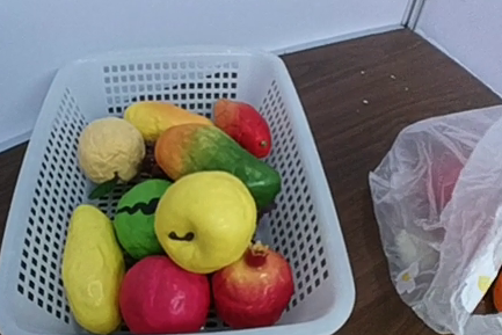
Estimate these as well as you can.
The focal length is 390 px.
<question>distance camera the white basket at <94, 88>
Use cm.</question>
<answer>The depth is 44.5cm.</answer>
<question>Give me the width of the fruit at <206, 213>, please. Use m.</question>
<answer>I'd say 0.072m.</answer>
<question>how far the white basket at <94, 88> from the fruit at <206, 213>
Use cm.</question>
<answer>About 27.6cm, straight-line.</answer>
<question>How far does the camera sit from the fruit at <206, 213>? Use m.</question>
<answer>Maybe 0.264m.</answer>
